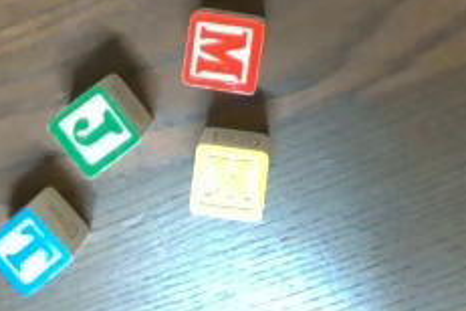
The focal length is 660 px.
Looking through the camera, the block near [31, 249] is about 28.3 cm away.
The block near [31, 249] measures 4.1 cm across.
